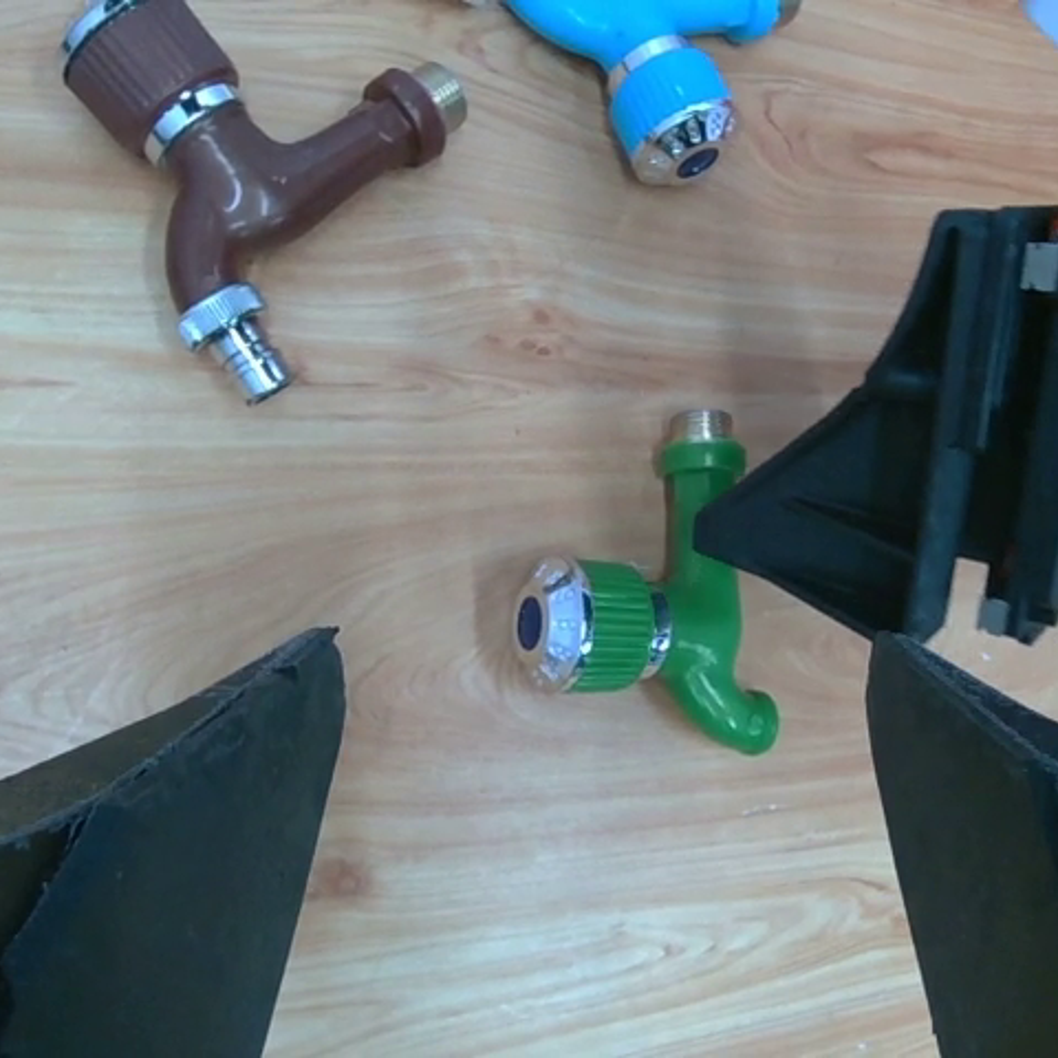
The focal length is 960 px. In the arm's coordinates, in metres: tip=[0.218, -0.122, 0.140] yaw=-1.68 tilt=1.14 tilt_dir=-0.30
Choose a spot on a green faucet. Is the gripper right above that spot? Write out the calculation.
Green faucet: at (611, 629)
Going straight down, the gripper lands at: (427, 689)
Offset right in the image ≈ 0.042 m
Offset up in the image ≈ 0.016 m
Image right, in the arm's axes = (cos(yaw), sin(yaw)) = (cos(-1.68), sin(-1.68)) = (-0.109, -0.994)
Image up, in the arm's axes = (-sin(yaw), cos(yaw)) = (0.994, -0.109)
Move = offset right · image right + offset up · image up = 0.042 · (-0.109, -0.994) + 0.016 · (0.994, -0.109) = (0.011, -0.043) m
Target = tip + move = (0.218, -0.122) + (0.011, -0.043) = (0.229, -0.165) m
Length of the move = √(0.011² + (-0.043)²) = 0.044 m
Lined up (within 0.02 m)? 0.044 ≥ 0.02, so no
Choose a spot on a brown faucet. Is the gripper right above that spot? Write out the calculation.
Brown faucet: at (150, 76)
Going straight down, the gripper lands at: (427, 689)
Offset right in the image ≈ -0.085 m
Offset up in the image ≈ 0.148 m
Image right, in the arm's axes = (cos(yaw), sin(yaw)) = (cos(-1.68), sin(-1.68)) = (-0.109, -0.994)
Image up, in the arm's axes = (-sin(yaw), cos(yaw)) = (0.994, -0.109)
Move = offset right · image right + offset up · image up = -0.085 · (-0.109, -0.994) + 0.148 · (0.994, -0.109) = (0.156, 0.068) m
Target = tip + move = (0.218, -0.122) + (0.156, 0.068) = (0.374, -0.054) m
Length of the move = √(0.156² + 0.068²) = 0.170 m
Lined up (within 0.02 m)? 0.170 ≥ 0.02, so no
